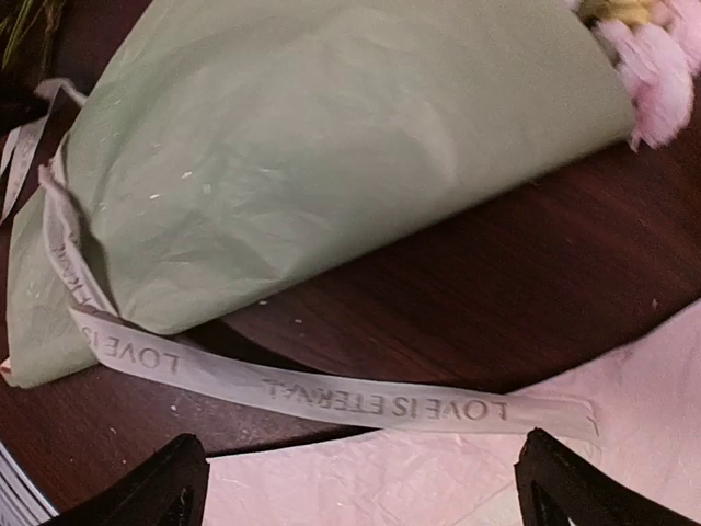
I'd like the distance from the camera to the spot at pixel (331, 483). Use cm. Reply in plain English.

17.5 cm or so.

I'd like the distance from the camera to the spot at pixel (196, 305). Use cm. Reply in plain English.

16.3 cm or so.

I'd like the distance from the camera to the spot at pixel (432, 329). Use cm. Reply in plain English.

18.3 cm or so.

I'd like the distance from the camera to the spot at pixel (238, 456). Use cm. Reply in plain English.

18.1 cm or so.

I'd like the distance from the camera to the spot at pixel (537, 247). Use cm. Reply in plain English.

18.1 cm or so.

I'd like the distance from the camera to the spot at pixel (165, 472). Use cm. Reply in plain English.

7.4 cm or so.

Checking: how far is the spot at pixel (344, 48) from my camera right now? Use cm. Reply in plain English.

Estimated at 13.5 cm.

